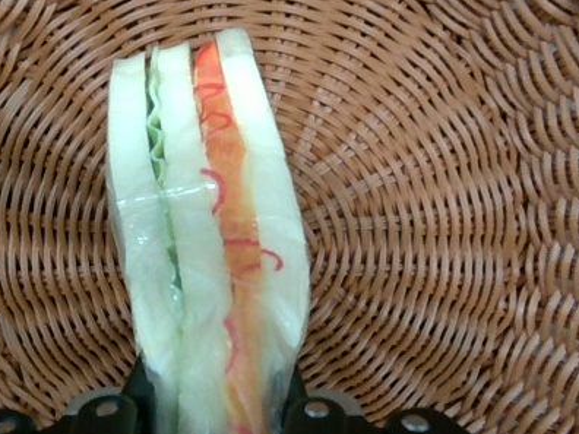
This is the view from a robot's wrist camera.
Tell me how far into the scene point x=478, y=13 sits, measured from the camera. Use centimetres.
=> ~19.9 centimetres
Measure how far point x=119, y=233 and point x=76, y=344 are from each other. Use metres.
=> ~0.097 metres
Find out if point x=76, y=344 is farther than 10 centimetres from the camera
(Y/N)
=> Y
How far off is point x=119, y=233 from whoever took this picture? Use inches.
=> ~6.0 inches
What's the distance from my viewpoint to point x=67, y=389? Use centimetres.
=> ~23.3 centimetres
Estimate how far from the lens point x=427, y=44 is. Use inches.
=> ~8.4 inches
